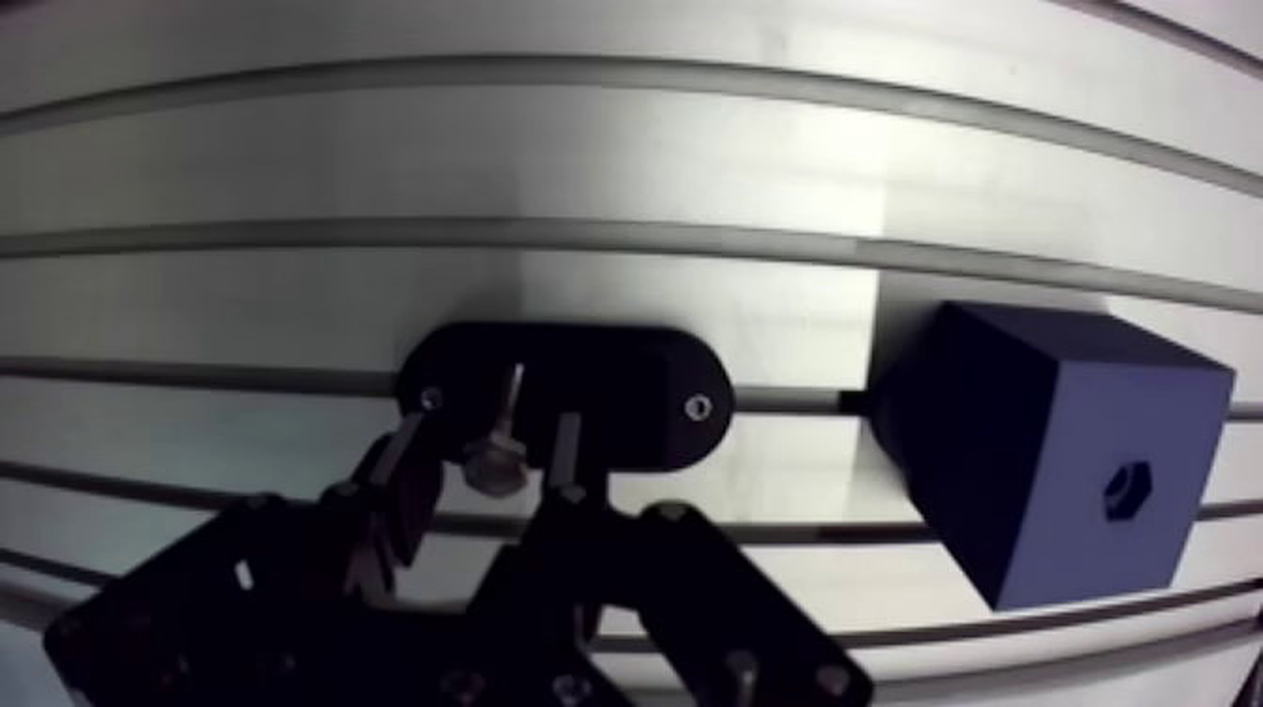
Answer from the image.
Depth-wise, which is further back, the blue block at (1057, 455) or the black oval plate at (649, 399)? The black oval plate.
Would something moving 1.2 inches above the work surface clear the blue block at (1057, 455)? Nope.
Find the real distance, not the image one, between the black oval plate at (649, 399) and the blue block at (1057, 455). 4.7 inches.
